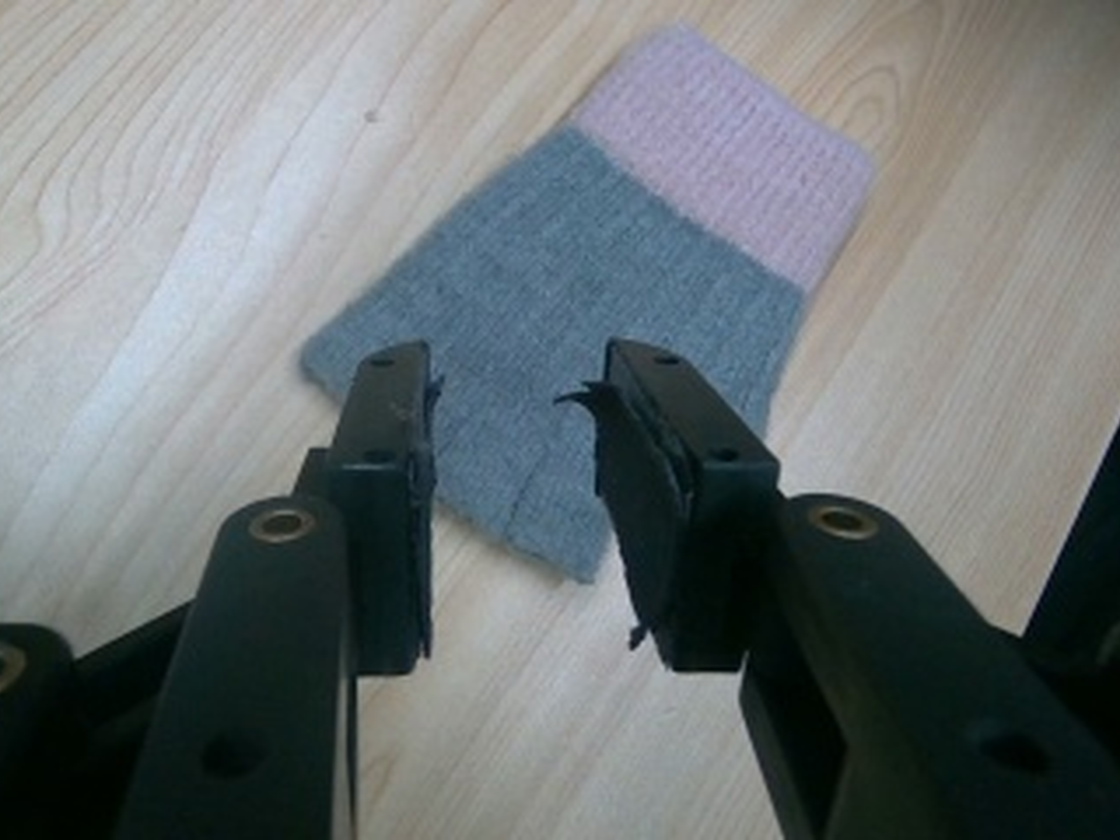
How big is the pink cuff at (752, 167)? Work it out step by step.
Physical size ≈ 8.7 cm
Edge pixels: (613, 69), (845, 232)
Size in the image = √((845 - 613)² + (232 - 69)²) = 284 px
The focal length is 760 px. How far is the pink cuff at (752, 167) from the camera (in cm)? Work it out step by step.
Depth = focal length · physical size / size in the image = 760 · 8.7 / 284 = 23.3 cm
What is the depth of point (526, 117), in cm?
22.7
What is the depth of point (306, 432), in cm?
19.2
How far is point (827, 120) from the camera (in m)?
0.242
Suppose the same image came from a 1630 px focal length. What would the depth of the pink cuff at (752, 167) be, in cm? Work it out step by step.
Depth = focal length · physical size / size in the image = 1630 · 8.7 / 284 = 49.9 cm
